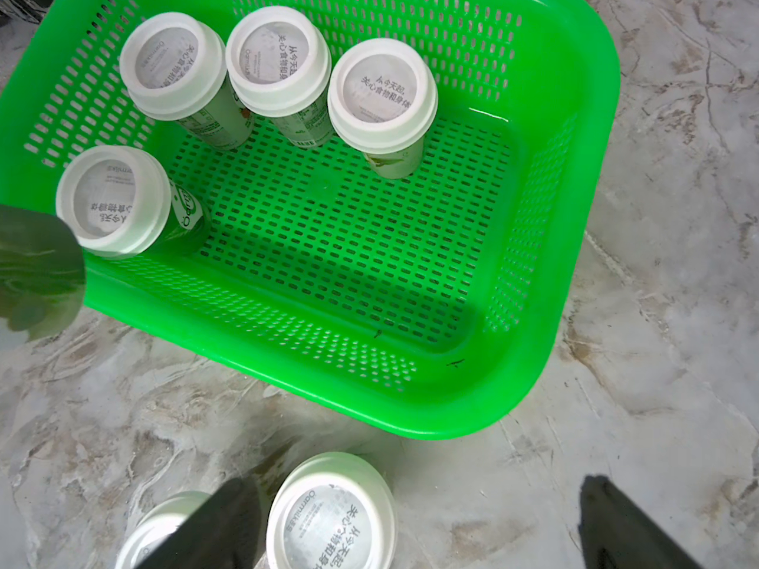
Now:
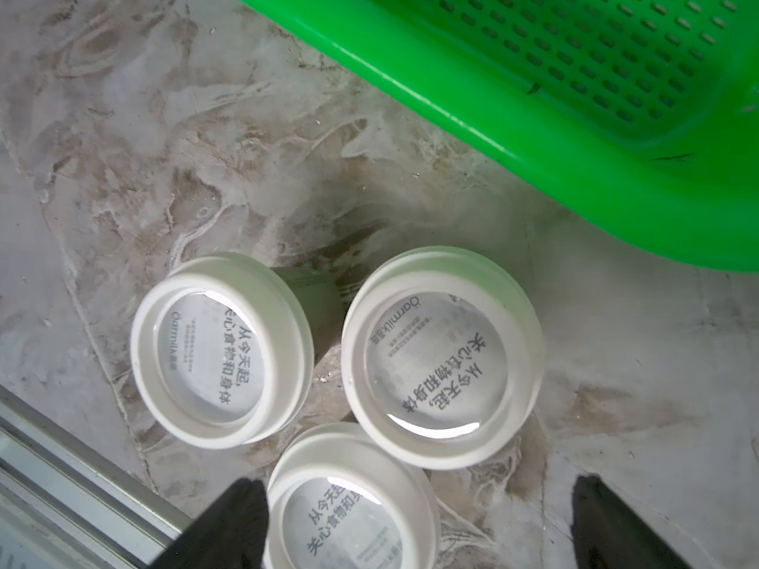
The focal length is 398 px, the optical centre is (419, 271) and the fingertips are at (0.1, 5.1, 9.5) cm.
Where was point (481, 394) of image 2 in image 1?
[362, 546]
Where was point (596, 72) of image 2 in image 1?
[410, 318]
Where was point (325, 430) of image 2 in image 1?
out of view
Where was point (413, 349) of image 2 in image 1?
[315, 527]
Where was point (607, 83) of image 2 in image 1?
[418, 323]
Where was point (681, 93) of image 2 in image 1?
[458, 321]
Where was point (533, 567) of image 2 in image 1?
out of view
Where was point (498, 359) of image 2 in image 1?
[365, 519]
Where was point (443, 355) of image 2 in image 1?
[334, 526]
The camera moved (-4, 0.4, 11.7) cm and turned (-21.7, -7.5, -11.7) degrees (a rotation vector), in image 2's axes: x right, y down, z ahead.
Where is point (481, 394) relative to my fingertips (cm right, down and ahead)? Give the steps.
Match in image 1: (362, 546)
Lens distortion: small
Without the rotation = (362, 546) rotated by (21.7, 7.5, 11.7) degrees = (388, 352)
Disparity in x = 388 - 481 = -93 px
Pixels from centre = 388 - 419 = -31 px
Depth = (focal length × move right - pixels from centre × move ahead) / disparity = (398 × (-4) - (-31) × 11.7) / (-93) = (-1592 - (-362.7)) / (-93) = -1229.3 / (-93) = 13.2 cm
Right of the camera ≈ 2.1 cm
Down from the camera ≈ 3.8 cm
Offset = (right, down, depth) - fingertips = (2.1, 3.8, 13.2) - (0.1, 5.1, 9.5) = (2.0, -1.3, 3.7) cm
Between the fingers? no
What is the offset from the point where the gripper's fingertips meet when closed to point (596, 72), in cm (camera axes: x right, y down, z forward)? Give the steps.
Match in image 1: (410, 318)
Lens distortion: small
Without the rotation = (410, 318) rotated by (21.7, 7.5, 11.7) degrees = (469, 168)
Disparity in x = 469 - 596 = -127 px
Pixels from centre = 469 - 419 = 50 px
Depth = (focal length × move right - pixels from centre × move ahead) / disparity = (398 × (-4) - 50 × 11.7) / (-127) = (-1592 - 585) / (-127) = -2177 / (-127) = 17.1 cm
Right of the camera ≈ 7.7 cm
Down from the camera ≈ -8.0 cm
Offset = (right, down, depth) - fingertips = (7.7, -8.0, 17.1) - (0.1, 5.1, 9.5) = (7.6, -13.1, 7.6) cm
Between the fingers? no
